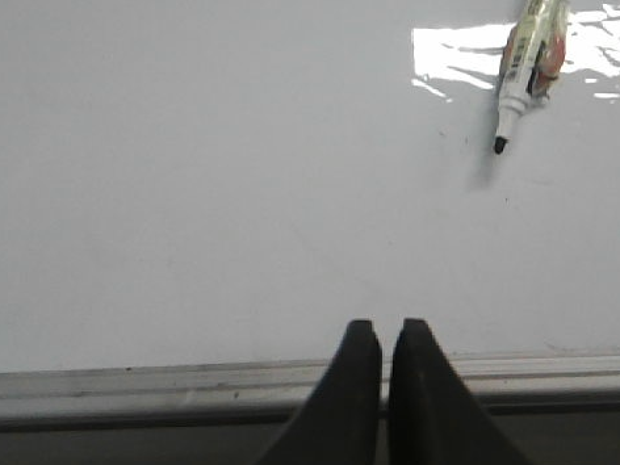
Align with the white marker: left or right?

Right!

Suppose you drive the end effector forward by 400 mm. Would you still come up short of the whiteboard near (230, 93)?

No.

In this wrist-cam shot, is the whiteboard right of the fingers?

No.

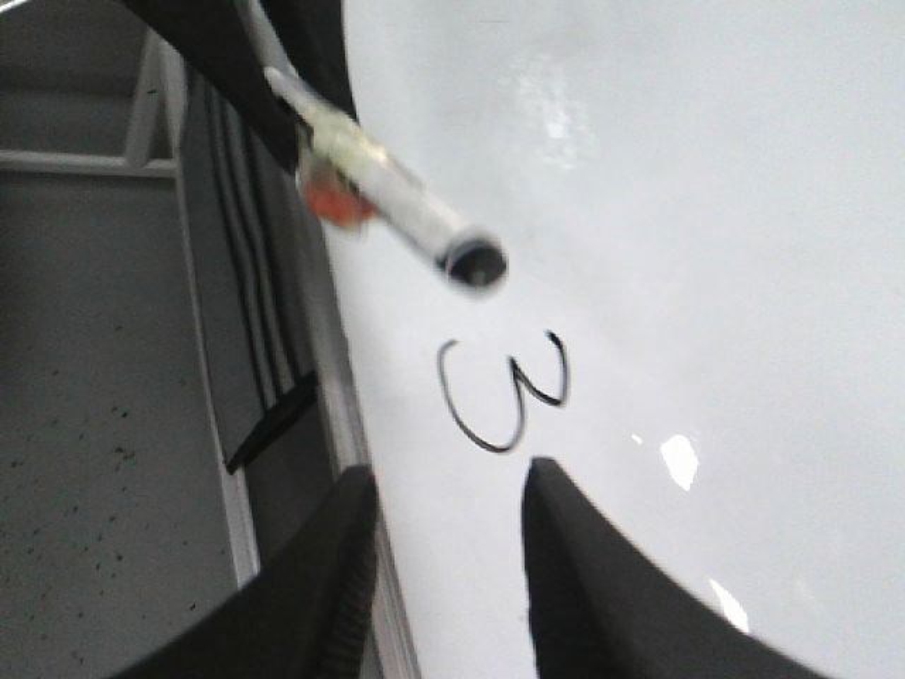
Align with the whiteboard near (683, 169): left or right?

Right!

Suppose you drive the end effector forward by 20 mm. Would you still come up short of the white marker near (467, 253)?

Yes.

